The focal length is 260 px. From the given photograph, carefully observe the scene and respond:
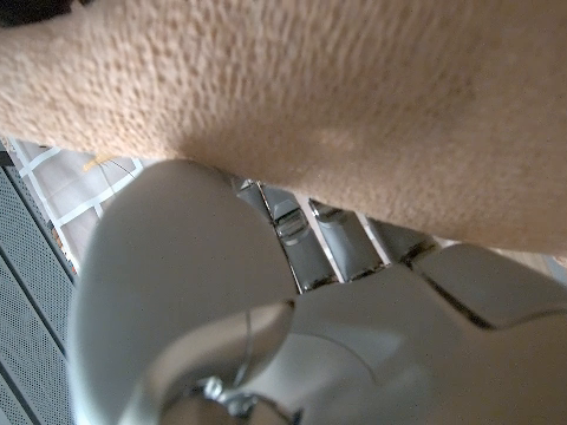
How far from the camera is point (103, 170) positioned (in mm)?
643

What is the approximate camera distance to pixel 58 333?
1.14m

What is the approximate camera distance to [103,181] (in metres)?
0.65

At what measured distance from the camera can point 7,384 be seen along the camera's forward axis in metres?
0.94

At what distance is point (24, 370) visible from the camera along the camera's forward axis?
99.5cm

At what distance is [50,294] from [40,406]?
42.0 cm

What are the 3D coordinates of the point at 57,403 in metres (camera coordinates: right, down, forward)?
(-0.936, 0.725, 1.041)

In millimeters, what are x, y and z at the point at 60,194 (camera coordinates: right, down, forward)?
(-589, -44, 679)

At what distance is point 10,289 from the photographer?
1072 mm

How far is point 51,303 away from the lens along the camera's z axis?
117.1 centimetres

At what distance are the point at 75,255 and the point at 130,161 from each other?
301 millimetres

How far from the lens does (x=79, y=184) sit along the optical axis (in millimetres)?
663

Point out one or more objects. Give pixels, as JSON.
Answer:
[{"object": "wrap", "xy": [353, 106]}]

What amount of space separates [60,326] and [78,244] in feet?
2.56
